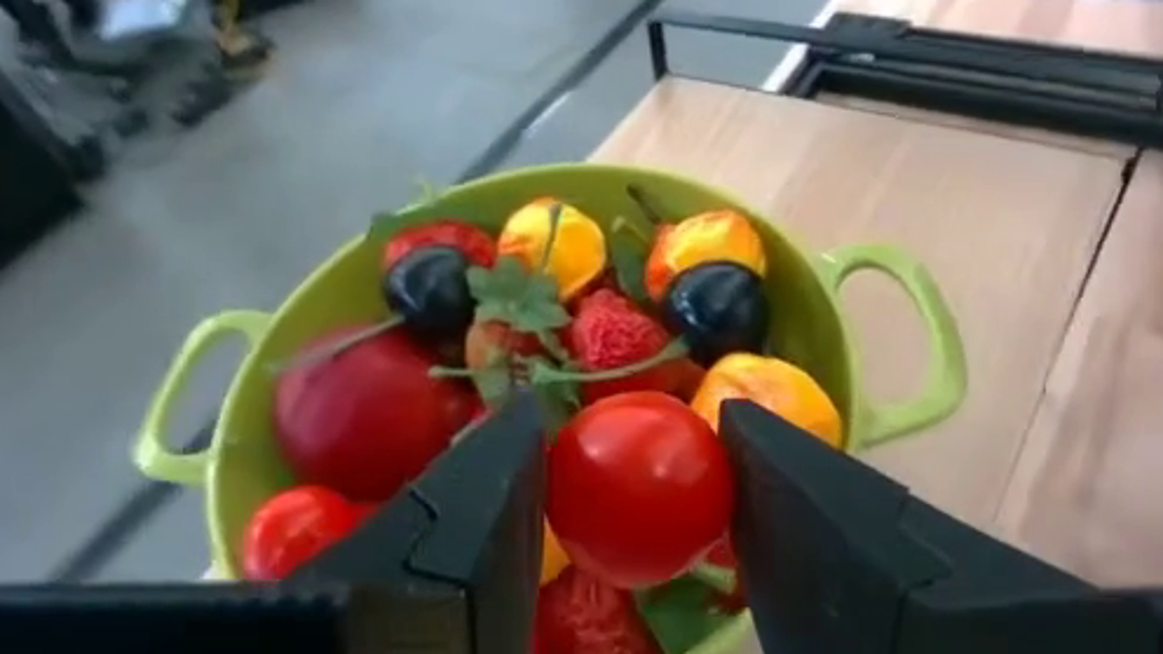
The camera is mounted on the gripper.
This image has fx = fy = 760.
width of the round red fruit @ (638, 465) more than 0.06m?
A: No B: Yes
A
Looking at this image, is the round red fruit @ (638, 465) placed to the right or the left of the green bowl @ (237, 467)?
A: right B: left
A
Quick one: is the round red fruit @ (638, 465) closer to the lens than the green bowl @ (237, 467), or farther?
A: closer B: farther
A
